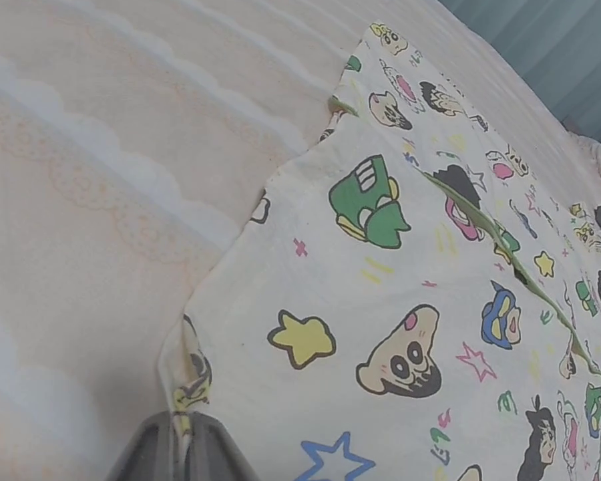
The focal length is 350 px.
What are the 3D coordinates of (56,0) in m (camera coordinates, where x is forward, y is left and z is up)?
(0.138, 0.127, 0.142)

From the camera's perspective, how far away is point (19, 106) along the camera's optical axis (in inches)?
3.83

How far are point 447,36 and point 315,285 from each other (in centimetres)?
76.2

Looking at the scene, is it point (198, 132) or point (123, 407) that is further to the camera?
point (198, 132)

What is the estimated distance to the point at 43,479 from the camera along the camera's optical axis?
2.47 inches

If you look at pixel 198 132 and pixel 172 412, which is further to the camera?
pixel 198 132

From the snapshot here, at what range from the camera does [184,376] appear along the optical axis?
87mm

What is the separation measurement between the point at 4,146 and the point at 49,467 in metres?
0.11

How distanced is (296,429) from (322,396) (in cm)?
1.4

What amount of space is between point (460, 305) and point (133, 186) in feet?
0.53

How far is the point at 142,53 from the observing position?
0.489 feet

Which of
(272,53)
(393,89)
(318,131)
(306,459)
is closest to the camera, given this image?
(306,459)

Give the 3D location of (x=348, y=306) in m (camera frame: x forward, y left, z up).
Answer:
(0.131, -0.018, -0.024)

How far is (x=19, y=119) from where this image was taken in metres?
0.10

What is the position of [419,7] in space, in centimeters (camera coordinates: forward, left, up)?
(70.1, -29.3, 49.8)

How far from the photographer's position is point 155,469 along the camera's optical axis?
5.8cm

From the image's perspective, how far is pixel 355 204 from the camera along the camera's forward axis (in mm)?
158

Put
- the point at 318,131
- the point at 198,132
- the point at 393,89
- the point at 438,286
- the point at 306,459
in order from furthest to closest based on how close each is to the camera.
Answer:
the point at 393,89
the point at 318,131
the point at 438,286
the point at 198,132
the point at 306,459

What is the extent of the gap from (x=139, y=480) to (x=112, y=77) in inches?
6.03

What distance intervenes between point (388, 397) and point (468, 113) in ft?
1.13

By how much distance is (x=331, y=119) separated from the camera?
205 millimetres

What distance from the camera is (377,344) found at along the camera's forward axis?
131 millimetres

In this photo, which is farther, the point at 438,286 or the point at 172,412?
the point at 438,286
